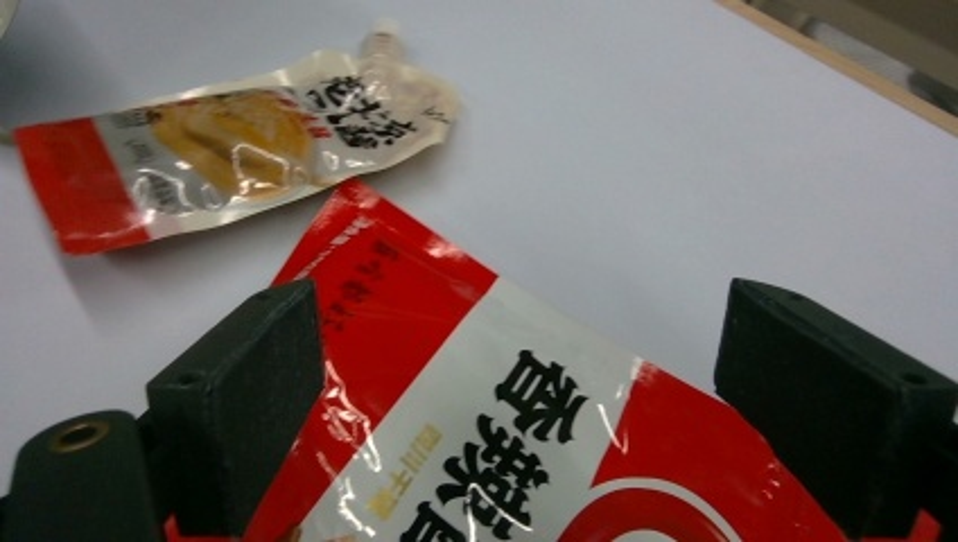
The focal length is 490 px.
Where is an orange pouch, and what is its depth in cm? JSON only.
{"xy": [236, 141], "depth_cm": 17.1}
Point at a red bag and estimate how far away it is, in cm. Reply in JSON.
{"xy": [532, 441], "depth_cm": 14.1}
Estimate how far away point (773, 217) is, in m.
0.23
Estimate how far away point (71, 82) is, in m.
0.21
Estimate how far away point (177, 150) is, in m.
0.16
